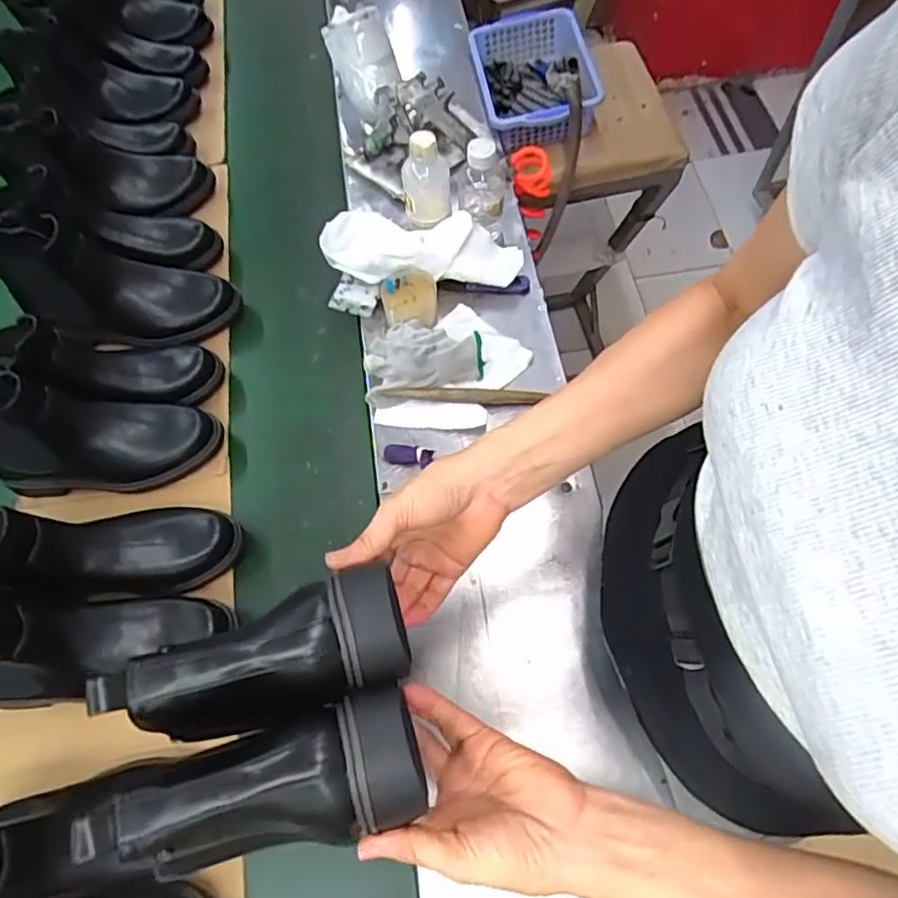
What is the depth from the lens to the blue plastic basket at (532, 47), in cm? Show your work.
Edge pixels: (519, 13), (557, 142)
Actual size parallel to the image plane ≈ 20.6 cm
Size in pixels = √((557 - 519)² + (142 - 13)²) = 134 px
Focal length ≈ 620 px
Depth = focal length × actual size / size in pixels = 620 × 20.6 / 134 = 95.3 cm
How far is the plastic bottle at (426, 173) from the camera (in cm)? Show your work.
Edge pixels: (418, 130), (429, 227)
Actual size parallel to the image plane ≈ 11.9 cm
Size in pixels = √((429 - 418)² + (227 - 130)²) = 98 px
Depth = focal length × actual size / size in pixels = 620 × 11.9 / 98 = 75.3 cm
